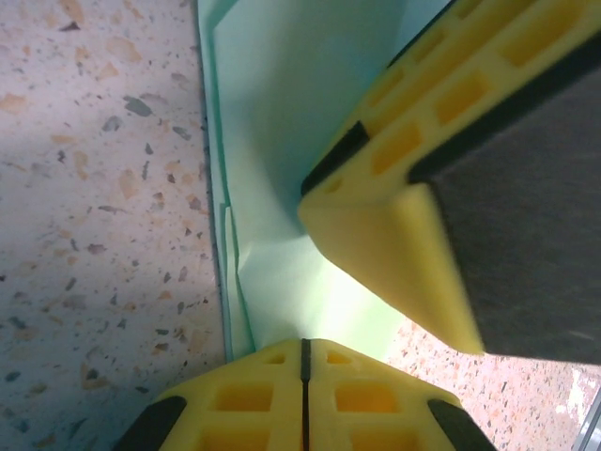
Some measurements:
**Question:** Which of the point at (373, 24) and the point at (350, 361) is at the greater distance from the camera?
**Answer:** The point at (373, 24).

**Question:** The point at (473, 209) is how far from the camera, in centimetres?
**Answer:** Approximately 4.4 cm.

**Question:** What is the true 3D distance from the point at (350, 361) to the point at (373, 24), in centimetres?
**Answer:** Approximately 9.2 cm.

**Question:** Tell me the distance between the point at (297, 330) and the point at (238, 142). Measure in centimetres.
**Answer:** Approximately 5.0 cm.

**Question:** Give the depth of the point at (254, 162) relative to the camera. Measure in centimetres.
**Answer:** Approximately 8.5 cm.

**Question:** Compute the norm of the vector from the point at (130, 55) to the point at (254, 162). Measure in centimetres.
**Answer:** Approximately 3.2 cm.

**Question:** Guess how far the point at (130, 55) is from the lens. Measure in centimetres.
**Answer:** Approximately 6.9 cm.

